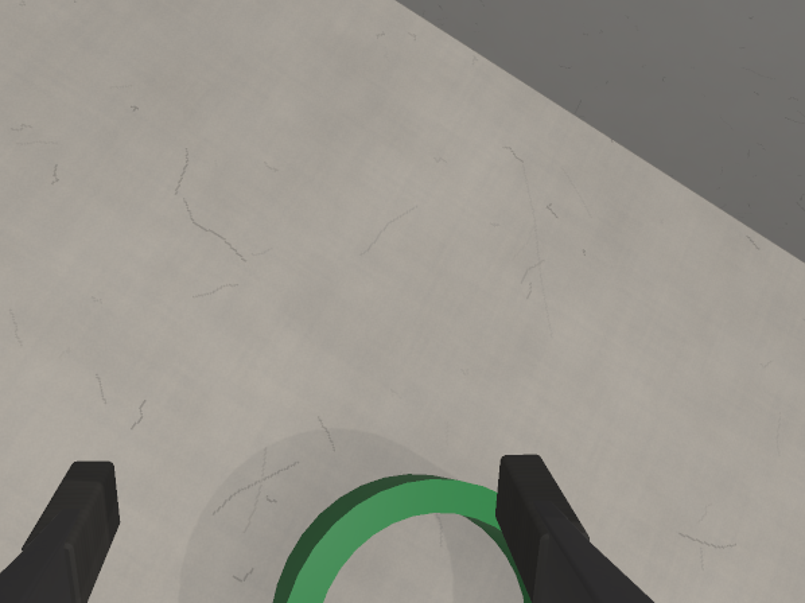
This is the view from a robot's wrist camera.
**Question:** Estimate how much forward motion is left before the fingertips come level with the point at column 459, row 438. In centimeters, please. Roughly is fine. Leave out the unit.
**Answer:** 10

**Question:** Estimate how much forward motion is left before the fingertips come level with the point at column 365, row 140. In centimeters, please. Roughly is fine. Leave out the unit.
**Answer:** 15

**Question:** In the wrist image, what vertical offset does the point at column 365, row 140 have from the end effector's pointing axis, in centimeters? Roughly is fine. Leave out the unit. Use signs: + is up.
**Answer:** 5

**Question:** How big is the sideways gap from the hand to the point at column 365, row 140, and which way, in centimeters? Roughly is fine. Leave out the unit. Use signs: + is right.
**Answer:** 2

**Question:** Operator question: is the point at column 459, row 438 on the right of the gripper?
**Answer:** Yep.

